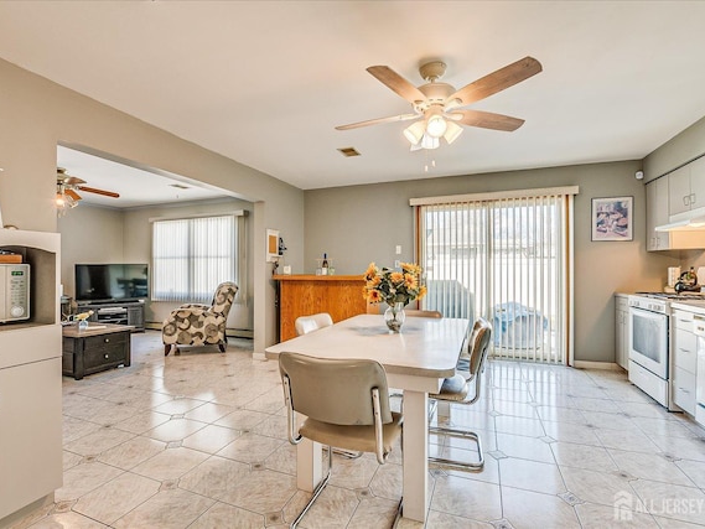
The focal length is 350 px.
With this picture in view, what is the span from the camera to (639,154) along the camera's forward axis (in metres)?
4.13

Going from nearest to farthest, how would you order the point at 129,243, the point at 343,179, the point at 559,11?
the point at 559,11
the point at 343,179
the point at 129,243

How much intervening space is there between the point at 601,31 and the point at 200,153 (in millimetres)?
3505

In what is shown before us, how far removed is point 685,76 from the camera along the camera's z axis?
8.04 feet

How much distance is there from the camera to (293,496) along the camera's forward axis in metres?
1.98

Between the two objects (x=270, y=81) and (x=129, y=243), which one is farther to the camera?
(x=129, y=243)

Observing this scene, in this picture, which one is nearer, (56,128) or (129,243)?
(56,128)

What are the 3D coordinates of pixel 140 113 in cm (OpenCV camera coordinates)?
(-178, -127, 293)

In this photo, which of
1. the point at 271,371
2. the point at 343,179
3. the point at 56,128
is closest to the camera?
the point at 56,128

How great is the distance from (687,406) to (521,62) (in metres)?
3.09

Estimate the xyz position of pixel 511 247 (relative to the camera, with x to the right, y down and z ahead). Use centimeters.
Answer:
(213, -23, 479)

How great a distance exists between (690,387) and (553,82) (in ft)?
8.57

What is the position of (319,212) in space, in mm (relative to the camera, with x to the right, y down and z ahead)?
(-561, -865, 5856)

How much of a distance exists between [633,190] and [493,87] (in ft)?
12.0

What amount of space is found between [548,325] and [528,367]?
63 centimetres

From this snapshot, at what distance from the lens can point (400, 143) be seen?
12.3 feet

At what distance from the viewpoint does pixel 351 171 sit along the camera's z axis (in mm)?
4875

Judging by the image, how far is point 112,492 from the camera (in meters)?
2.01

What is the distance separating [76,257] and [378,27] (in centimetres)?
737

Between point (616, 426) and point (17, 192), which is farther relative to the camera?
point (616, 426)

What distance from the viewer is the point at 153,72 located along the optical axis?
2351mm

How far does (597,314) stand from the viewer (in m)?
4.51

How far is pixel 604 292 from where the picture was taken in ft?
14.7
